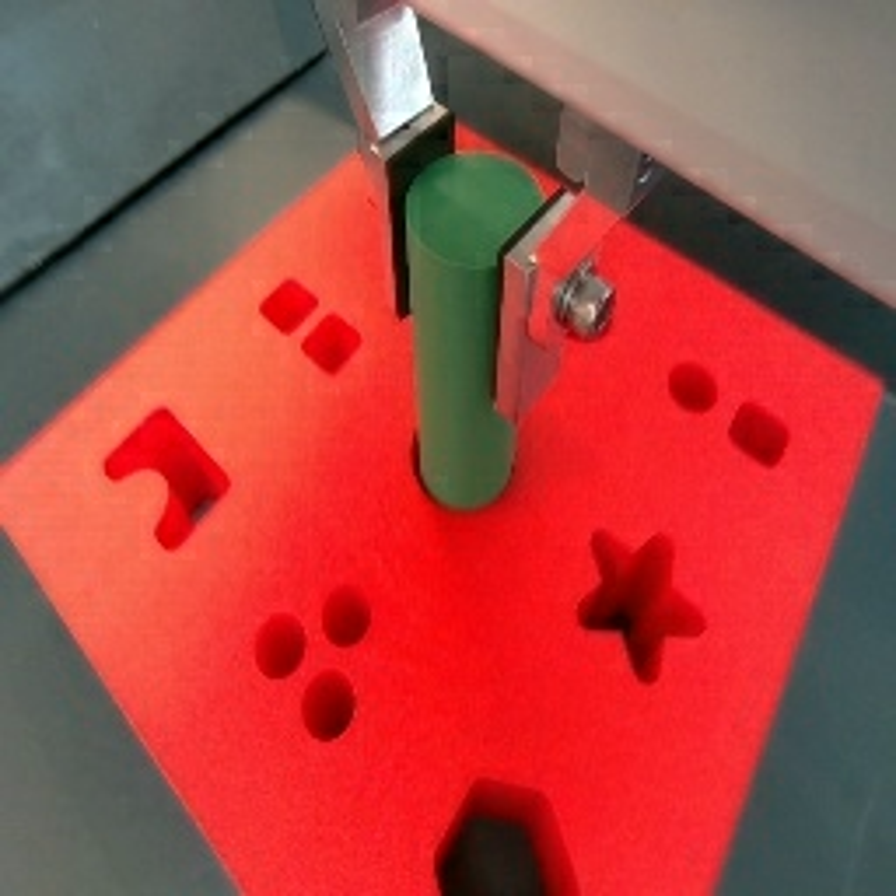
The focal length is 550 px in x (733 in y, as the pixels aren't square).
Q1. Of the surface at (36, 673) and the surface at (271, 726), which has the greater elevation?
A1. It's the surface at (271, 726).

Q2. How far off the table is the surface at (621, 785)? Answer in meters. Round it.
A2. Its height is 0.05 metres.

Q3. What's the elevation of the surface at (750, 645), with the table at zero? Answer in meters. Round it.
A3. Its height is 0.05 metres.

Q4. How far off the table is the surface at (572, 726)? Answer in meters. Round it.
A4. It's 0.05 metres up.

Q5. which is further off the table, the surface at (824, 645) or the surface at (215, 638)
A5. It's the surface at (215, 638).

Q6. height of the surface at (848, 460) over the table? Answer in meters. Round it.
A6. It's 0.05 metres up.

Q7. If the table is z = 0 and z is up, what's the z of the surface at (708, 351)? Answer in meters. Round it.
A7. Its height is 0.05 metres.

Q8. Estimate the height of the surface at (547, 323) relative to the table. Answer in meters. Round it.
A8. It's 0.12 metres up.

